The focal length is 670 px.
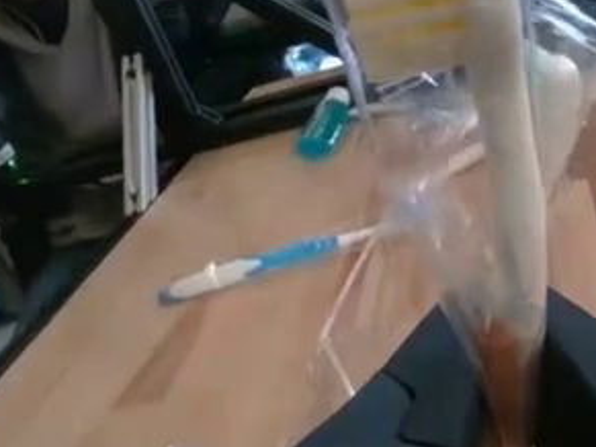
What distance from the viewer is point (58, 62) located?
1.247 metres

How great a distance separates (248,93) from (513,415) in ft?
2.272

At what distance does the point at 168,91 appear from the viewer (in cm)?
65.8

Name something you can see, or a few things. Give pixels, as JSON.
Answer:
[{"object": "clear-wrapped toothbrush", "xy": [484, 93]}]

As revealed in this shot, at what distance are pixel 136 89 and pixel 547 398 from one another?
0.608 metres

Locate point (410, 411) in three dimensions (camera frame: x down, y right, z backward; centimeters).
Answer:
(1.8, 1.1, -6.4)

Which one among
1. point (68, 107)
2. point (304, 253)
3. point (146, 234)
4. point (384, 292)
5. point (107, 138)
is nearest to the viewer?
point (384, 292)

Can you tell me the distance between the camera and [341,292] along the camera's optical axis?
37.2cm

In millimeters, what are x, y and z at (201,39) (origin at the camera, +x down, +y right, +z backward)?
(-186, -93, -697)

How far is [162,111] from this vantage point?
667mm

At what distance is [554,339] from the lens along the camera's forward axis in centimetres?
7.9

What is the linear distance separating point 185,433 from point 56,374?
130 millimetres

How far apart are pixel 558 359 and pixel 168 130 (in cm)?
62.7

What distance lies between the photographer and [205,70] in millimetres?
708

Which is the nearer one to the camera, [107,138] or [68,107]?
[107,138]

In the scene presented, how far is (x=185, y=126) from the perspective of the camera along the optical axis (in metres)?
0.673

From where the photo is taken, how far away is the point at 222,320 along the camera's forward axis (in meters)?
0.398
